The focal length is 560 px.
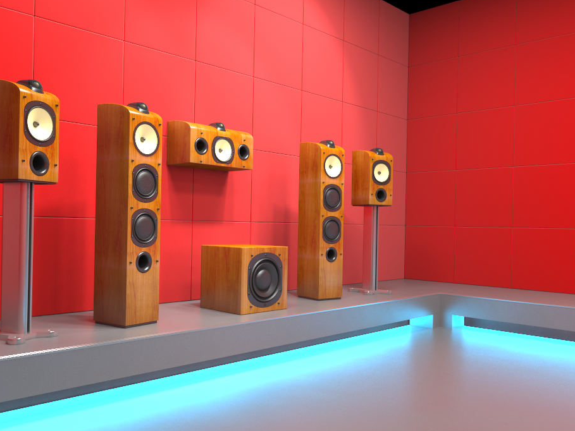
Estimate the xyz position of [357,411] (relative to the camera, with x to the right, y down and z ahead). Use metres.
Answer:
(0.28, 0.78, 2.22)

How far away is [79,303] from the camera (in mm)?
2948

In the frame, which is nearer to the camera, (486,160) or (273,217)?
(273,217)

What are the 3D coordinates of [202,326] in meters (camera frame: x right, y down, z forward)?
(-0.40, 0.52, 2.62)

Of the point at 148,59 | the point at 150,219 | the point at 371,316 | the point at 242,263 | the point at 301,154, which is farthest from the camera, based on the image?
the point at 301,154

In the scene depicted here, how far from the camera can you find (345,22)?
182 inches

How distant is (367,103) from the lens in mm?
4858

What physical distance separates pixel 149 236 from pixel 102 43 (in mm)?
1171

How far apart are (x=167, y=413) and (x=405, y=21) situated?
4379 millimetres

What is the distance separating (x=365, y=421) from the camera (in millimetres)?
2100

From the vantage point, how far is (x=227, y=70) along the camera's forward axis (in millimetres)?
3702

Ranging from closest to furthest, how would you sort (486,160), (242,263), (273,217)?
(242,263) → (273,217) → (486,160)

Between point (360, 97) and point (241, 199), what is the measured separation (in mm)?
1629

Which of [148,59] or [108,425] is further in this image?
[148,59]

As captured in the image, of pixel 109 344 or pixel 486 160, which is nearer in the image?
pixel 109 344

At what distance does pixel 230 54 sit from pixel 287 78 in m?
0.55

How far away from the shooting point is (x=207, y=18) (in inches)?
141

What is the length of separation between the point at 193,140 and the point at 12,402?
1666mm

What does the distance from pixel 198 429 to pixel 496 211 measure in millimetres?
3526

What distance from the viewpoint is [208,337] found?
2.58 metres

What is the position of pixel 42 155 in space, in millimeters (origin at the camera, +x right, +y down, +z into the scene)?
(-995, -245, 2263)

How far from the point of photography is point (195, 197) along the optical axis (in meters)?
3.51

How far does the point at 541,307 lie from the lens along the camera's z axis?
3695 millimetres
